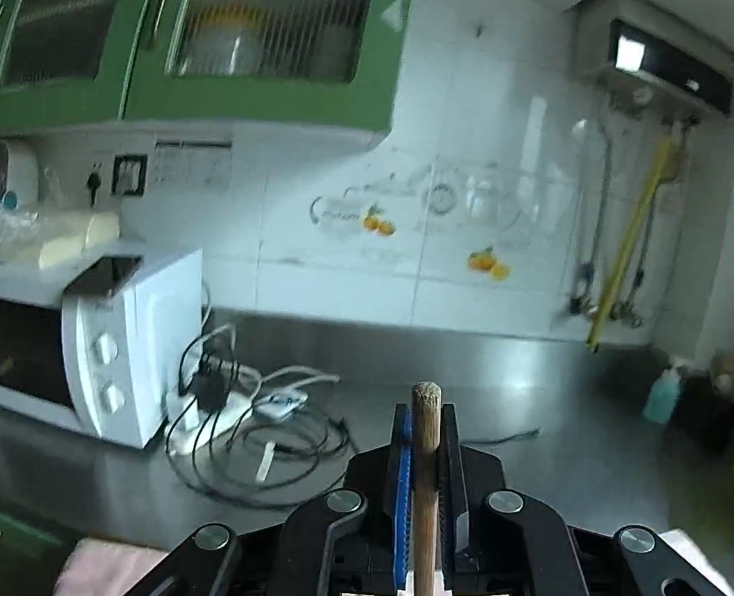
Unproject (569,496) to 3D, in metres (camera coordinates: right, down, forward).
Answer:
(0.307, 0.311, 0.559)

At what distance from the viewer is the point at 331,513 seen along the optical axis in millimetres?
75

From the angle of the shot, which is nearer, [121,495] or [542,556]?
[542,556]

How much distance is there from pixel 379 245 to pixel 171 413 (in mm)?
505

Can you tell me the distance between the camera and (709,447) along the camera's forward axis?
26.62 inches

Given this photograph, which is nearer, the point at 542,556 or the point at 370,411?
the point at 542,556

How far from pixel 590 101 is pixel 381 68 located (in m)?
0.574

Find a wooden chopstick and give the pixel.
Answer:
[424, 520]

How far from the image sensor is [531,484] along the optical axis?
1.936 ft

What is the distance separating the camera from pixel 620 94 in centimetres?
73.4

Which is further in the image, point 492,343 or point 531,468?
point 492,343

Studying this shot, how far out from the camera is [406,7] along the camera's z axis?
44.7 centimetres

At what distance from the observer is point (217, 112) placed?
482 millimetres

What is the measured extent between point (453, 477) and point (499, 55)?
2.921ft

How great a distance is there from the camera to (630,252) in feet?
2.773

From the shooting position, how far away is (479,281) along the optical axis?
88.9 centimetres

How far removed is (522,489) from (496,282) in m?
0.454

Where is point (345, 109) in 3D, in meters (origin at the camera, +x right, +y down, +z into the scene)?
(-0.032, -0.227, 0.484)
